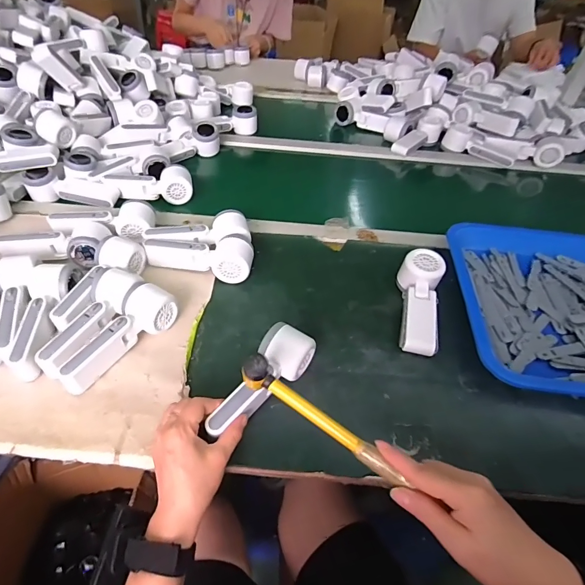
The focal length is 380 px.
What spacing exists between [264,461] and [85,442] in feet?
0.646

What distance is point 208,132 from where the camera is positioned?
84.9 cm

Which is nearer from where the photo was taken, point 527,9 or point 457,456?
point 457,456

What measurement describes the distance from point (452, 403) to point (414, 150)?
68.5 centimetres

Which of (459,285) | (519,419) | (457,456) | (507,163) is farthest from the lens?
(507,163)

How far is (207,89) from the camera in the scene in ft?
3.389

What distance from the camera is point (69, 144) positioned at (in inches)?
28.93

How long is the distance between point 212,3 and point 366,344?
1.581 meters

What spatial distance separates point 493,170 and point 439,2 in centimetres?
110.1

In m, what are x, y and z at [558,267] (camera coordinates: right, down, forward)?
(0.434, -0.038, 0.678)

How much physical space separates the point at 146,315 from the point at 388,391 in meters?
0.323

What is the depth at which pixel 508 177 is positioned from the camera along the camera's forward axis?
3.251 ft

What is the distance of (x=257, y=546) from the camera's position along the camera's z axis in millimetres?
905

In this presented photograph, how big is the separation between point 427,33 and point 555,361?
5.428 ft

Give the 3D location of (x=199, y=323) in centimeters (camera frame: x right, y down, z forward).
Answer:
(-13.3, 4.6, 52.3)

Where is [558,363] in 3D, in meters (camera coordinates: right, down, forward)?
(0.348, 0.097, 0.536)

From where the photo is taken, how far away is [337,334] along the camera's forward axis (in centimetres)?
54.0

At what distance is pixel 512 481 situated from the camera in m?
0.428

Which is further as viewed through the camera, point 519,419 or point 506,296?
point 506,296

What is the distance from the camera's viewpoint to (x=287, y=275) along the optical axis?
2.028ft

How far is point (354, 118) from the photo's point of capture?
105.0cm

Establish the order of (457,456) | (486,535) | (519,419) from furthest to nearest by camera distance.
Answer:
(519,419), (457,456), (486,535)

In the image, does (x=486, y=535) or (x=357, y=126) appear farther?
(x=357, y=126)
